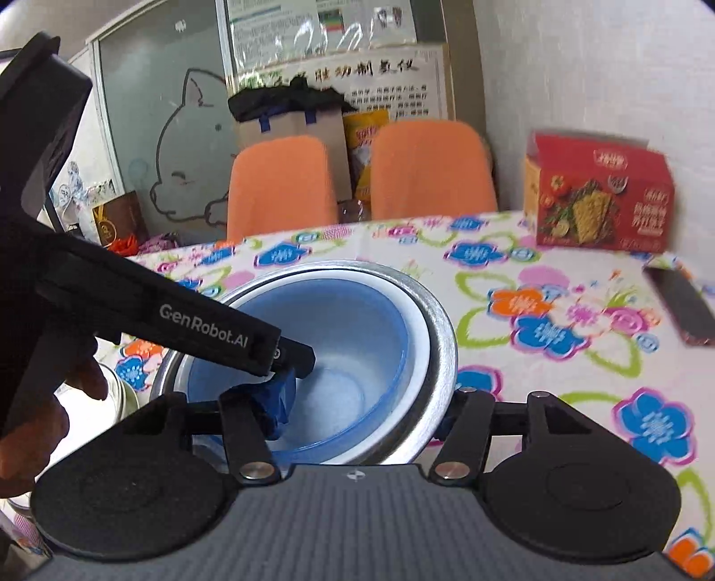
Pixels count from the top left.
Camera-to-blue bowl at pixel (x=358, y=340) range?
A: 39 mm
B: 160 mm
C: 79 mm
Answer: B
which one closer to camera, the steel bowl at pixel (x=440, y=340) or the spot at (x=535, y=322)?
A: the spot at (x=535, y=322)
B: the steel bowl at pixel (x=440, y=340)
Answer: B
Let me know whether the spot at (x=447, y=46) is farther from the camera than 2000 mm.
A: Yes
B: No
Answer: B
